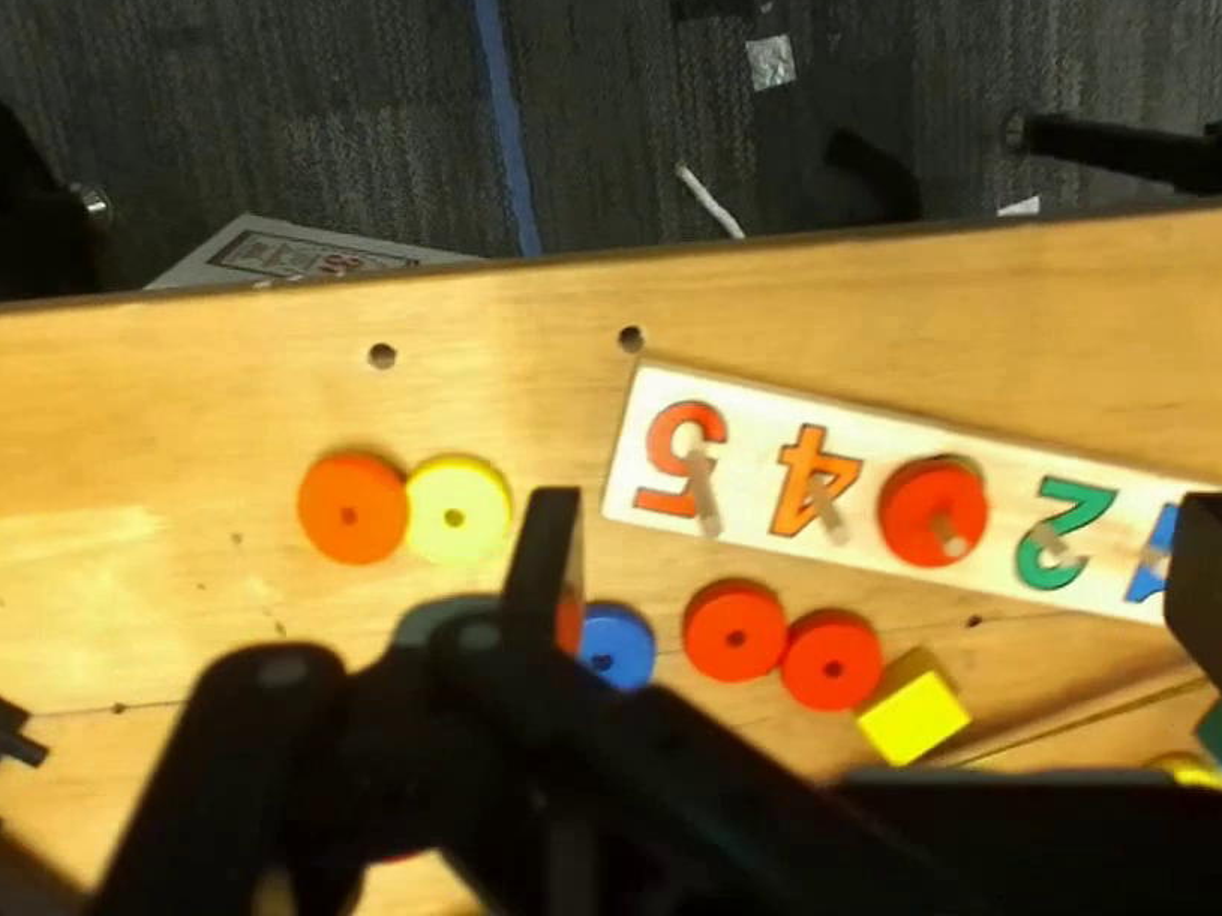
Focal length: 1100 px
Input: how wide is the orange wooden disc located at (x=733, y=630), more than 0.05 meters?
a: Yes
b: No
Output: b
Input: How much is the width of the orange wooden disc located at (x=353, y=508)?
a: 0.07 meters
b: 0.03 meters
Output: b
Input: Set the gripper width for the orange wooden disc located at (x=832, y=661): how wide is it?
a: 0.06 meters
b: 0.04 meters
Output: b
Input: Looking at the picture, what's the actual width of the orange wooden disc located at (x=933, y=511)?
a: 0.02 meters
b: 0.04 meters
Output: b
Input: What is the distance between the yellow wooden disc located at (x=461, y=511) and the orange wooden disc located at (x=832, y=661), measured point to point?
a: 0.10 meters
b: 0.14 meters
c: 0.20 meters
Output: b
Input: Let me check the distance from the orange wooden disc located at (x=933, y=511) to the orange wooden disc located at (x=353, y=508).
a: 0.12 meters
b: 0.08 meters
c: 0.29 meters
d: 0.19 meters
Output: d
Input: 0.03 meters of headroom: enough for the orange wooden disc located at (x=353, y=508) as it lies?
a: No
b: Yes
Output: b
